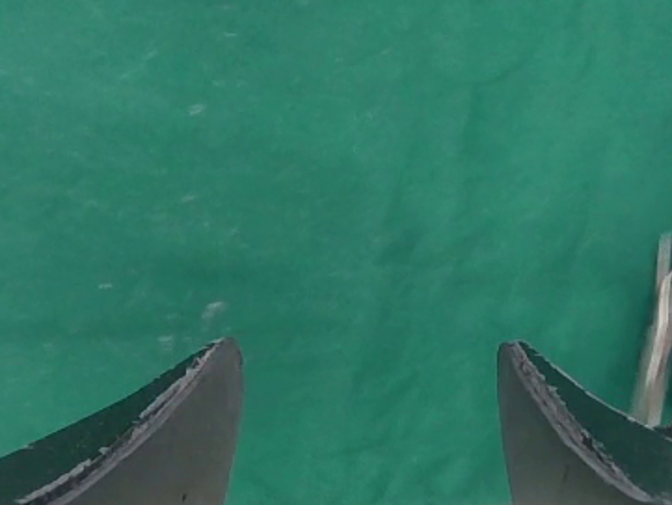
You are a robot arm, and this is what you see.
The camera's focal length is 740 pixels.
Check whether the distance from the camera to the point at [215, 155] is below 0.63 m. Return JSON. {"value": true}
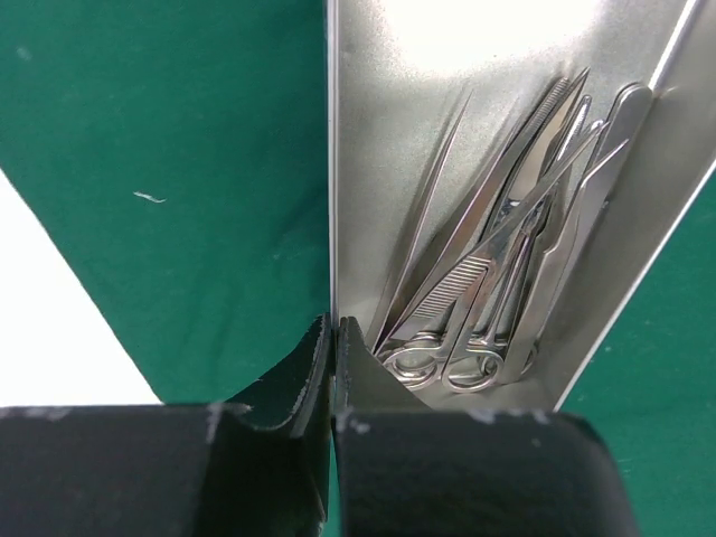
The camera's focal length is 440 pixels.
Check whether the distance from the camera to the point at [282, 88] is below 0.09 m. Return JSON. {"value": false}
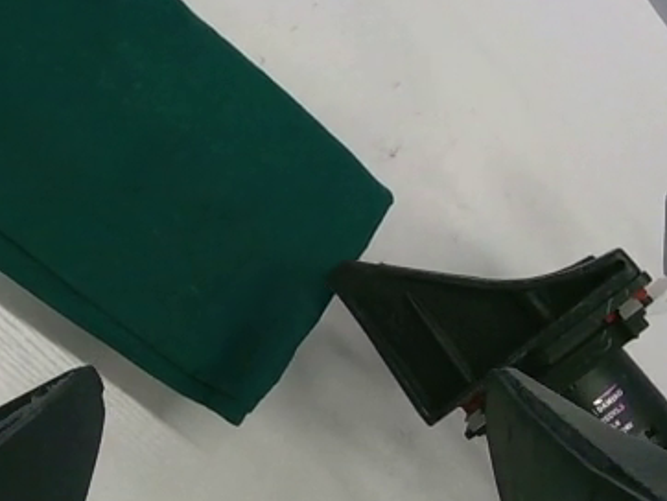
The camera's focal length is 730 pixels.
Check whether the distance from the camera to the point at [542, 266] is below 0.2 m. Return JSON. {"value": false}
